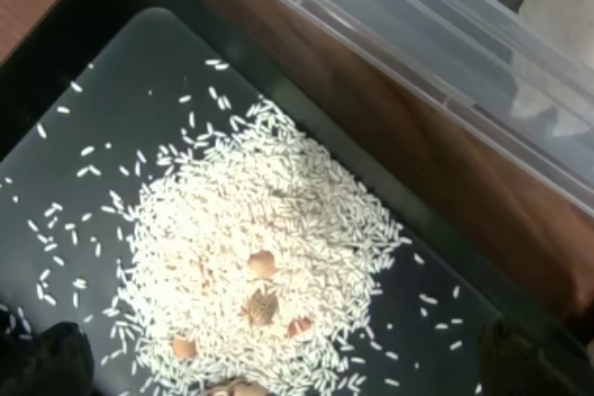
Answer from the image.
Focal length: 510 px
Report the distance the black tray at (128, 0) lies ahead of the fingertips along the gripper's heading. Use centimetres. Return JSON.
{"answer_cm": 17.0}

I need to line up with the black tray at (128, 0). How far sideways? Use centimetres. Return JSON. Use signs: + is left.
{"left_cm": 6.9}

